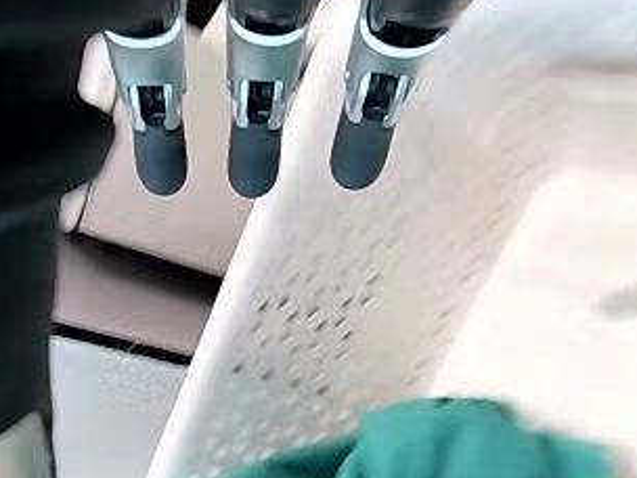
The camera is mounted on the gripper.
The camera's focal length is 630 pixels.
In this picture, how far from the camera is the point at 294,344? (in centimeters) About 28.9 centimeters.
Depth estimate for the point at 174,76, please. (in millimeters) Roughly 144 millimeters from the viewpoint.
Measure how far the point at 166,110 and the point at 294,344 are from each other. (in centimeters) About 16.0 centimeters.
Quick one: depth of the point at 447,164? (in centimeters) 30.6 centimeters from the camera.
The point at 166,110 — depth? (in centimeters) Looks like 15.2 centimeters.
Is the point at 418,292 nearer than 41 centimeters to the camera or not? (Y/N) Y.
